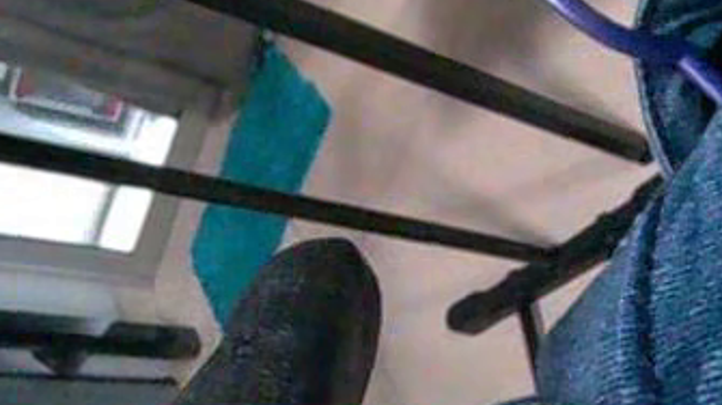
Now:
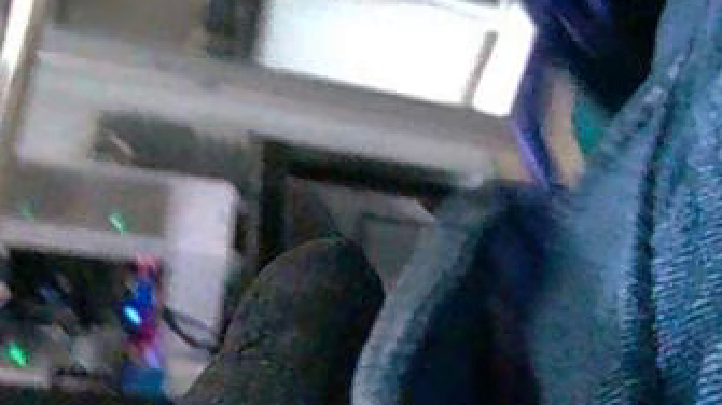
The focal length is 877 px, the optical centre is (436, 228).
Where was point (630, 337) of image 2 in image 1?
on the gripper
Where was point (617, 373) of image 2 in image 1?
on the gripper
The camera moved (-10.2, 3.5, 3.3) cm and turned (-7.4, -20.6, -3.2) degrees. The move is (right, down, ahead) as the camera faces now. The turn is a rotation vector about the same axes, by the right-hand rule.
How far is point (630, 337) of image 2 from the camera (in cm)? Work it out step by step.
Match in image 1: it moves with the camera, so can't triangulate
Depth ≈ 7.2 cm
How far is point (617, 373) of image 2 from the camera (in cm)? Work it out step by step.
Match in image 1: it moves with the camera, so can't triangulate
Depth ≈ 7.0 cm
